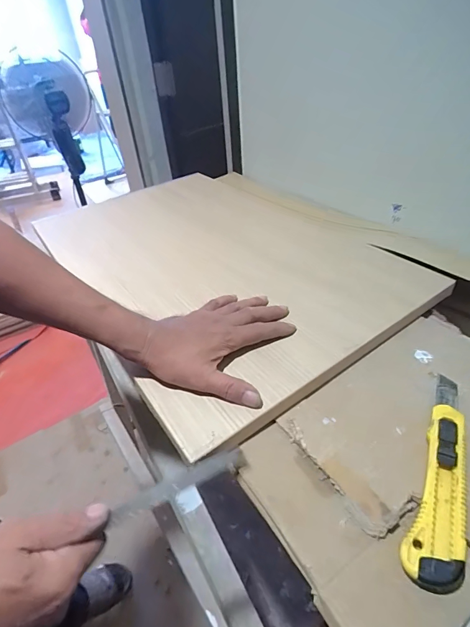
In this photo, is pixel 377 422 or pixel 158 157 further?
pixel 158 157

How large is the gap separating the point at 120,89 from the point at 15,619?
5.569 ft

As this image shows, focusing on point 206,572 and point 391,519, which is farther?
point 206,572

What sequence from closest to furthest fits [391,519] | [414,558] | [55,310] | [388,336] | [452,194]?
[414,558], [391,519], [55,310], [388,336], [452,194]

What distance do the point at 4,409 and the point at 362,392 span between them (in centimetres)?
172.3

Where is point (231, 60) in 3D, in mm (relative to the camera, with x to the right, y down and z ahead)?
(-8, -586, 815)

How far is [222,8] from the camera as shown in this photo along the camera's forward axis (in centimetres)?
76.7

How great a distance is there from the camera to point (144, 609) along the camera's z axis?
939 millimetres

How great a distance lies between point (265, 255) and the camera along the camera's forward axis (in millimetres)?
547

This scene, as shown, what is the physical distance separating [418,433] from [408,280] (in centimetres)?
21.1

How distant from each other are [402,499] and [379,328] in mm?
177

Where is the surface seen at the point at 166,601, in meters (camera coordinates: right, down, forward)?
(-0.185, 0.782, 0.957)

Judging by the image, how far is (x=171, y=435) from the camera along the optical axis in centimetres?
30.8

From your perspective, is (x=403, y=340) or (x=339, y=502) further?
(x=403, y=340)

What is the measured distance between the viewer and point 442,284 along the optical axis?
0.43m

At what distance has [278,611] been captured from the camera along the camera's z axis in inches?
30.34

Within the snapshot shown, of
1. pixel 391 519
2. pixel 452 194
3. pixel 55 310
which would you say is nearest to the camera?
pixel 391 519

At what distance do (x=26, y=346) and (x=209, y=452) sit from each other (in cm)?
164.2

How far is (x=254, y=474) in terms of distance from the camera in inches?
11.62

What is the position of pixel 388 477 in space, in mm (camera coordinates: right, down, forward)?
(122, 130, 280)

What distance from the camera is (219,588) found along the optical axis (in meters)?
0.46

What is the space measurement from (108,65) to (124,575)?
185.6 cm

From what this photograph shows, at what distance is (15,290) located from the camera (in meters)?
0.31
